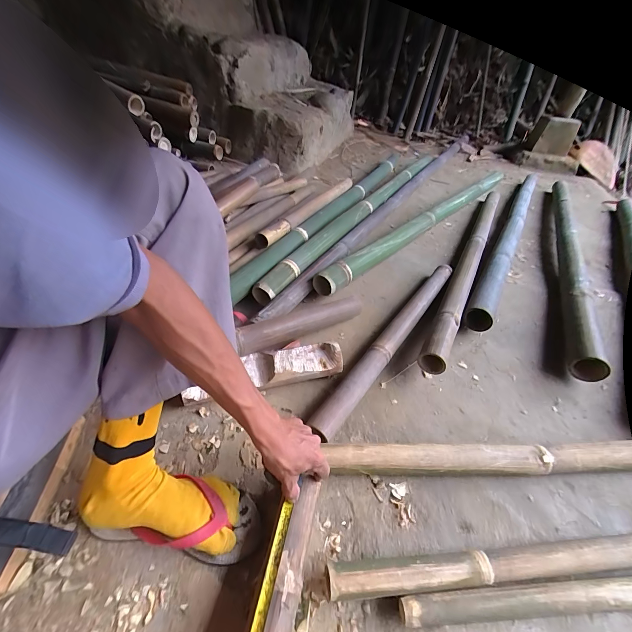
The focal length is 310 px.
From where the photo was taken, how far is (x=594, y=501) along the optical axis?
499 millimetres

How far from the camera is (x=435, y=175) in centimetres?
136.6

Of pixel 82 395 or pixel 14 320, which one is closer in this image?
pixel 14 320

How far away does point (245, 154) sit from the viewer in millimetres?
1541

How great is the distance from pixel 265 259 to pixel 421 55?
3.579ft

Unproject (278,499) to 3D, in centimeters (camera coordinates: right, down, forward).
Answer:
(-5.9, 28.6, 47.8)

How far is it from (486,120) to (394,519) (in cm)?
189.4

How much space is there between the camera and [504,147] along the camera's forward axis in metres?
1.564

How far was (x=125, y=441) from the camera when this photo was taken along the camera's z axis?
0.375 metres

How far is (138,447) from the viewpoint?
0.388 metres

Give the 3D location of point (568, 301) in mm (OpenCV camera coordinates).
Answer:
(623, -35, 759)

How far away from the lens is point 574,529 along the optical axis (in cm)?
46.6

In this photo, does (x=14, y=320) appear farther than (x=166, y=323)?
No

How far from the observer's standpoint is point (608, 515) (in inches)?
19.02

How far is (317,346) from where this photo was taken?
2.074 ft

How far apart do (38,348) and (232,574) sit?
0.368 m

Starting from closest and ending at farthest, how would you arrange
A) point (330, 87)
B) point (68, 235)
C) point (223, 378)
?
1. point (68, 235)
2. point (223, 378)
3. point (330, 87)

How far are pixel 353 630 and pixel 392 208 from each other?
3.537ft

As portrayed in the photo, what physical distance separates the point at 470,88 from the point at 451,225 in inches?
31.70

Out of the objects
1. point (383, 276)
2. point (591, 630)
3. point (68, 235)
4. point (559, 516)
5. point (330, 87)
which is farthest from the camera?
point (330, 87)

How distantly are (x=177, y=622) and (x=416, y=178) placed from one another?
1.412 m

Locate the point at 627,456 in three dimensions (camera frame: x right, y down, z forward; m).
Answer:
(0.506, 0.228, 0.500)
